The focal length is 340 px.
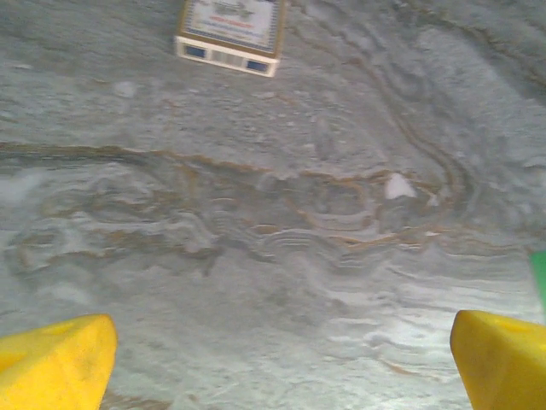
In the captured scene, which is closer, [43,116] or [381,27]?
[43,116]

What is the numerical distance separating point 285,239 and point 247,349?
0.212ft

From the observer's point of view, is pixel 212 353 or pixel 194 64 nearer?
pixel 212 353

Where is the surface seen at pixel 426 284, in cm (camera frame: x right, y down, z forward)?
(9.6, 5.0, 21.4)

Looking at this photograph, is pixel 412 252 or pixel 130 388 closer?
pixel 130 388

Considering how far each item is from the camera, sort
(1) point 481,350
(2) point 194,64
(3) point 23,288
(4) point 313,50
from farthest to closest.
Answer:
(4) point 313,50, (2) point 194,64, (3) point 23,288, (1) point 481,350

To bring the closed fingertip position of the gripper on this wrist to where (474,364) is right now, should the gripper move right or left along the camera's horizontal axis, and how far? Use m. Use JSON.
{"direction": "right", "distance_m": 0.048}

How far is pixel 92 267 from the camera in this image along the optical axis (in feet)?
0.569

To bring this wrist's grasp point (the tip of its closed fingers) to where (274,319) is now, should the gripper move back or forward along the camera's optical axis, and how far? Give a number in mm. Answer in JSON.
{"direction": "forward", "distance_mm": 96}

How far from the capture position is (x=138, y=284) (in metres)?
0.177

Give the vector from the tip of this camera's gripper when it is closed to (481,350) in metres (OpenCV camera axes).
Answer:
(0.048, 0.000, -0.012)

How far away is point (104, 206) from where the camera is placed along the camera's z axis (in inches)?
7.07

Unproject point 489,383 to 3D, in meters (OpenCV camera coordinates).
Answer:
(0.050, 0.042, 0.078)

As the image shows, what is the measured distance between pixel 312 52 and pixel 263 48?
0.144ft

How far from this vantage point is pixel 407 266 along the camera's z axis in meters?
0.213

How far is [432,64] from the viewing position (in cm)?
24.6

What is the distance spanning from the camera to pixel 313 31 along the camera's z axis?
22.8cm

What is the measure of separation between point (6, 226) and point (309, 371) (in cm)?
17.7

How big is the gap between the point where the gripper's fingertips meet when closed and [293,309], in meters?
0.103

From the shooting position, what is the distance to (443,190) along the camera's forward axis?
0.229 metres

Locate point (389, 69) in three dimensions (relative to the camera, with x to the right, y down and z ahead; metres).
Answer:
(0.080, -0.096, 0.236)

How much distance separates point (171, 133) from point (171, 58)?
1.90 inches

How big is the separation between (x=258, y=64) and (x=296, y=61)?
32 mm

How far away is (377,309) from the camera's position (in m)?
0.204

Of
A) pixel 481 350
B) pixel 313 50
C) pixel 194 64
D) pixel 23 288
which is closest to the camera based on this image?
pixel 481 350

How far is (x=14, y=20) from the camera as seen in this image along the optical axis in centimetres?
18.6

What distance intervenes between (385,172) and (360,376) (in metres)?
0.127
